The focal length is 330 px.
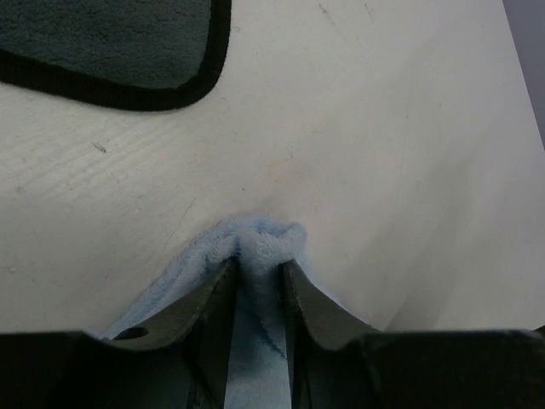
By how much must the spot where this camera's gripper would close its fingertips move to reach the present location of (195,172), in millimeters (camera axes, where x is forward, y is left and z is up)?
(2, 29, 40)

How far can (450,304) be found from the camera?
265 millimetres

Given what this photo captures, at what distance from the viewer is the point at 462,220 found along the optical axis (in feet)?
0.92

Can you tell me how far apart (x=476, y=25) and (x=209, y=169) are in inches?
12.23

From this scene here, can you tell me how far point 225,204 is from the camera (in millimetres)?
158

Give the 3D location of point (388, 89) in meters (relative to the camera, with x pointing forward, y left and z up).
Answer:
(0.231, -0.077, 0.083)

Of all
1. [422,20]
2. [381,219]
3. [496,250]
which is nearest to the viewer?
[381,219]

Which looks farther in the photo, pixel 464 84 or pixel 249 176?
pixel 464 84

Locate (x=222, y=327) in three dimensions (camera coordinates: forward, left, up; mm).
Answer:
(80, 13, -29)

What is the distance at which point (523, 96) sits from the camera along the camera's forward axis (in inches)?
14.47

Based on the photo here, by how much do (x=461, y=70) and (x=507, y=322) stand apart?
245 mm

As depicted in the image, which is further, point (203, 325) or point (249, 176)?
point (249, 176)

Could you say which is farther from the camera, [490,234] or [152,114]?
[490,234]

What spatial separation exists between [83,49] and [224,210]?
84 mm

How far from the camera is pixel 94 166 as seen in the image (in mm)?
127

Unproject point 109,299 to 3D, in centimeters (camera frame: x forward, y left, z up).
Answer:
(12.8, 6.6, -3.6)

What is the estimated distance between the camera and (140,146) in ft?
0.45

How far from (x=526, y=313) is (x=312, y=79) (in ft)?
1.13

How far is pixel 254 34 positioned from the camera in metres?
0.17

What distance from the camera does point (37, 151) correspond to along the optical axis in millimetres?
117

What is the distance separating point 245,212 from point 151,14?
0.310ft

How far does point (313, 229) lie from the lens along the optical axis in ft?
0.62

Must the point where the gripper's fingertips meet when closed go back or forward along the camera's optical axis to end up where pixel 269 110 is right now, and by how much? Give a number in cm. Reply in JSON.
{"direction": "forward", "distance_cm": 2.6}

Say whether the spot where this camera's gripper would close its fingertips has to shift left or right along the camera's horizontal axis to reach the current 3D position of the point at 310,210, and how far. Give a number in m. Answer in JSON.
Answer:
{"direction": "right", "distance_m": 0.026}

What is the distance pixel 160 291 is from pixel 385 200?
0.506ft

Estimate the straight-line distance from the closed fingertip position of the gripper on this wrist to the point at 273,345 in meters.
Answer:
0.04

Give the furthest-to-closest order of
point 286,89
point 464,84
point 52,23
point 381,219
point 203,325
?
point 464,84, point 381,219, point 286,89, point 52,23, point 203,325
